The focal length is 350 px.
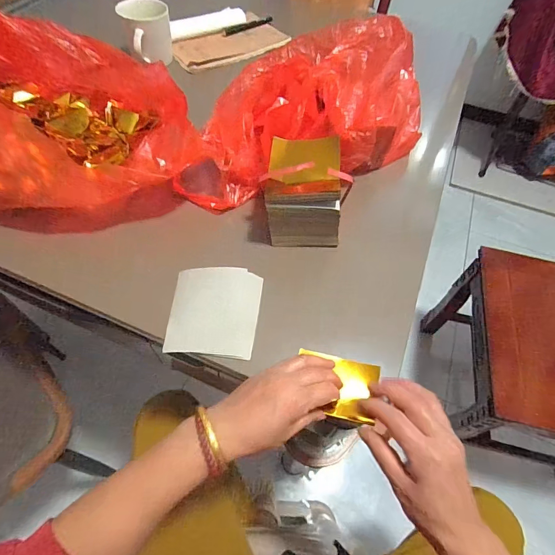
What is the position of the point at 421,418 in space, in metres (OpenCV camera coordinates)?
(0.122, 0.120, 0.299)

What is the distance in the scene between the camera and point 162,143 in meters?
0.482

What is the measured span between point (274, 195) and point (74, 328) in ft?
1.792

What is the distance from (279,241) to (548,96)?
1821 mm

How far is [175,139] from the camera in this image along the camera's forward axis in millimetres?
481

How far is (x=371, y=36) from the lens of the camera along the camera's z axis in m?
0.540

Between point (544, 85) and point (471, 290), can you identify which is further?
point (544, 85)

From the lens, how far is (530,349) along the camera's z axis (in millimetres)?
1133

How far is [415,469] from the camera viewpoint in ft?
0.917

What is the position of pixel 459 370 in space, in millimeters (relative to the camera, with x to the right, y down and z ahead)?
(653, 332, 1260)

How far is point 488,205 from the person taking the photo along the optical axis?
2.008 m

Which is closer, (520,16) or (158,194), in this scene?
(158,194)

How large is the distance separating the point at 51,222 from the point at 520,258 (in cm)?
128.2

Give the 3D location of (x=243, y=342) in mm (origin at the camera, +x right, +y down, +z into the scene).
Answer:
(-39, 74, 402)

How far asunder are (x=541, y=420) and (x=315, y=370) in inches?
45.21

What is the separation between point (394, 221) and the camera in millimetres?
1660

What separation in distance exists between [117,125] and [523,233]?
2156 millimetres

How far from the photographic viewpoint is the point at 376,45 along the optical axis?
1.749ft

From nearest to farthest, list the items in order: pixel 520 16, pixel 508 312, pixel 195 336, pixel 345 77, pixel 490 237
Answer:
pixel 195 336 → pixel 345 77 → pixel 508 312 → pixel 520 16 → pixel 490 237

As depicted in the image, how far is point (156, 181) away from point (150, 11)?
1.530ft

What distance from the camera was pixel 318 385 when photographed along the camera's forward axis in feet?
1.062

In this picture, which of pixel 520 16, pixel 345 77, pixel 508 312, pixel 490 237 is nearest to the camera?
pixel 345 77

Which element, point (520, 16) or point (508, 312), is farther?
point (520, 16)
